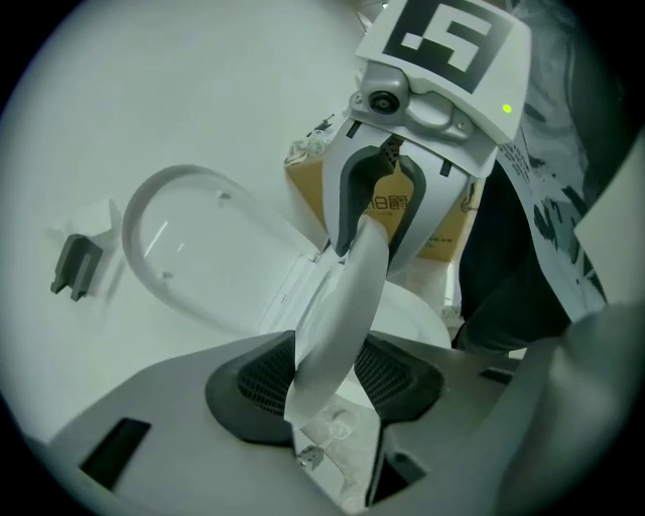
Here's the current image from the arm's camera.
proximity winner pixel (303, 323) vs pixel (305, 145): Pixel (303, 323).
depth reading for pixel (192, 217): 0.310 metres.
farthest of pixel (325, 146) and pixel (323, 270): Pixel (325, 146).
